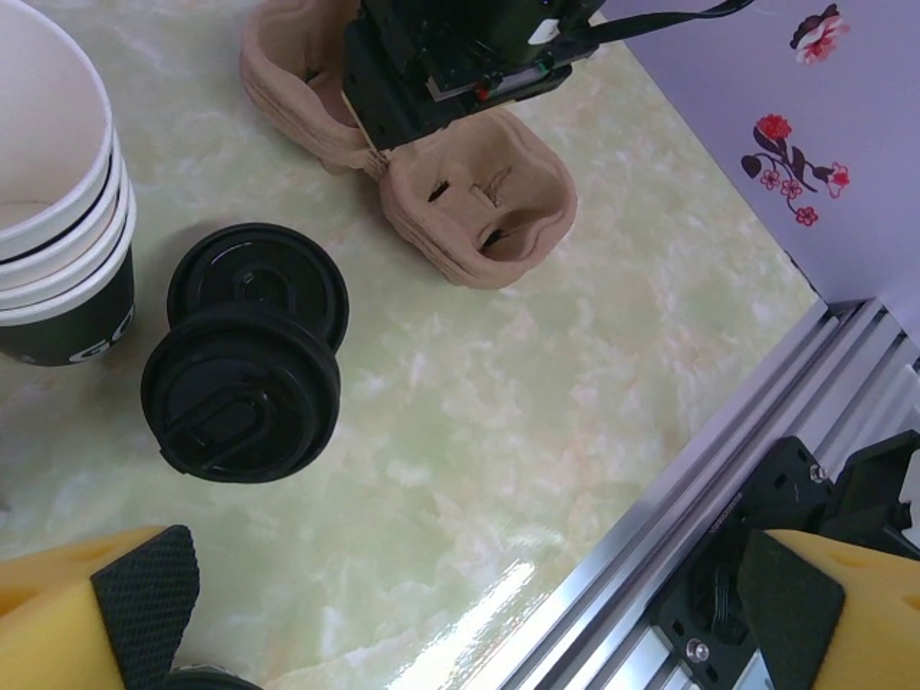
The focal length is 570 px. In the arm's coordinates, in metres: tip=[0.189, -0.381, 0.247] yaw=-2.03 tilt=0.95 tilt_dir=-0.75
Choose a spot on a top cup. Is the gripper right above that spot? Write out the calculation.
Top cup: pixel (55, 108)
Where the gripper would land: (300, 553)
Offset right in the image ≈ -0.108 m
Offset up in the image ≈ 0.123 m
Image right, in the arm's axes = (cos(yaw), sin(yaw)) = (cos(-2.03), sin(-2.03)) = (-0.443, -0.896)
Image up, in the arm's axes = (-sin(yaw), cos(yaw)) = (0.896, -0.443)
Move = offset right × image right + offset up × image up = -0.108 × (-0.443, -0.896) + 0.123 × (0.896, -0.443) = (0.158, 0.042) m
Target = tip + move = (0.189, -0.381) + (0.158, 0.042) = (0.347, -0.339) m
Length of the move = √(0.158² + 0.042²) = 0.163 m
Lined up (within 0.02 m)? 0.163 ≥ 0.02, so no
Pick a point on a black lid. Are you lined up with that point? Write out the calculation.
Black lid: pixel (250, 262)
Where the gripper would land: (300, 553)
Offset right in the image ≈ -0.047 m
Offset up in the image ≈ 0.135 m
Image right, in the arm's axes = (cos(yaw), sin(yaw)) = (cos(-2.03), sin(-2.03)) = (-0.443, -0.896)
Image up, in the arm's axes = (-sin(yaw), cos(yaw)) = (0.896, -0.443)
Move = offset right × image right + offset up × image up = -0.047 × (-0.443, -0.896) + 0.135 × (0.896, -0.443) = (0.142, -0.018) m
Target = tip + move = (0.189, -0.381) + (0.142, -0.018) = (0.331, -0.399) m
Length of the move = √(0.142² + (-0.018)²) = 0.143 m
Lined up (within 0.02 m)? 0.143 ≥ 0.02, so no
